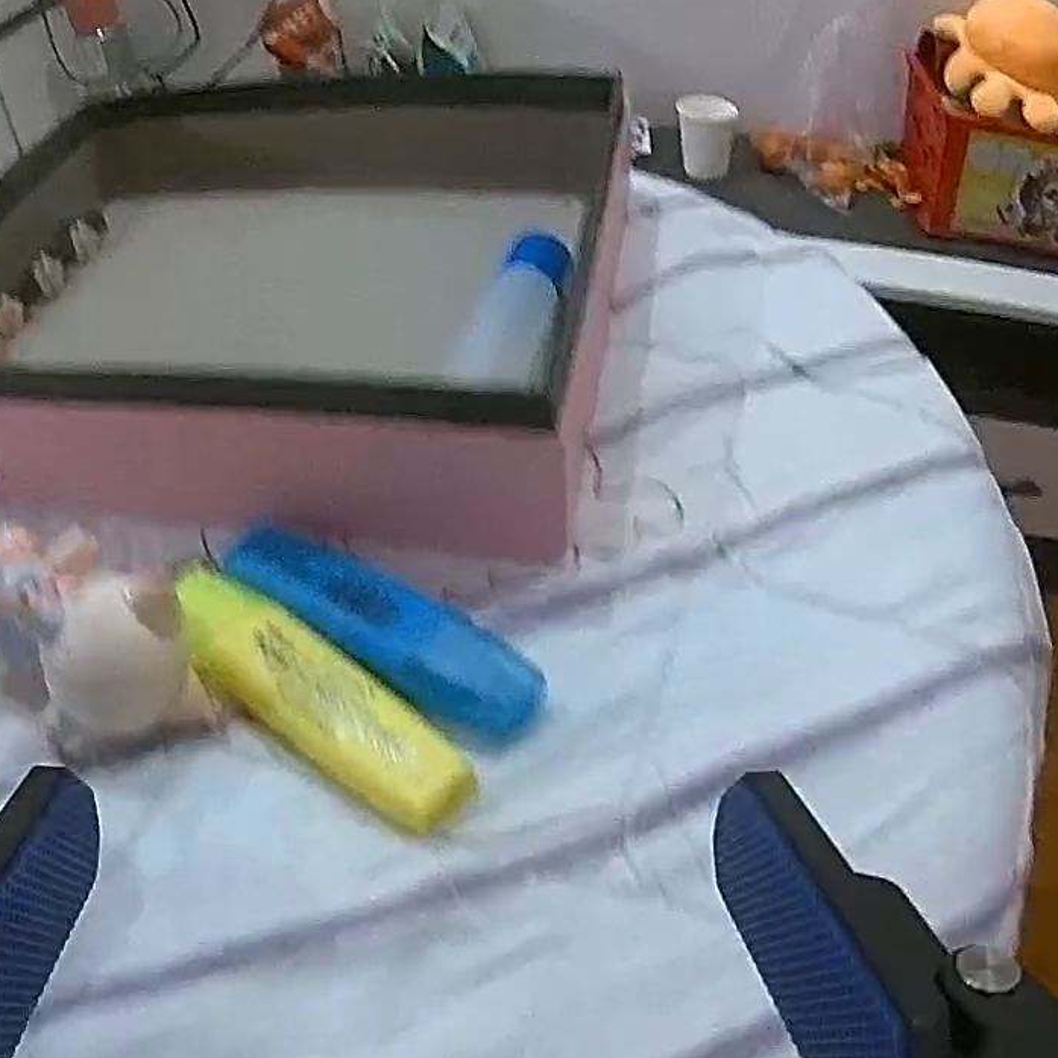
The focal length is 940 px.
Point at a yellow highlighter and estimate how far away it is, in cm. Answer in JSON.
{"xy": [354, 729], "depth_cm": 22.0}
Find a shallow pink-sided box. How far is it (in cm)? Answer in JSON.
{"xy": [278, 290], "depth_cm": 37.8}
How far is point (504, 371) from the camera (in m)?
0.289
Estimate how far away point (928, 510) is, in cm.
25.4
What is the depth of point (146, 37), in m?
1.205
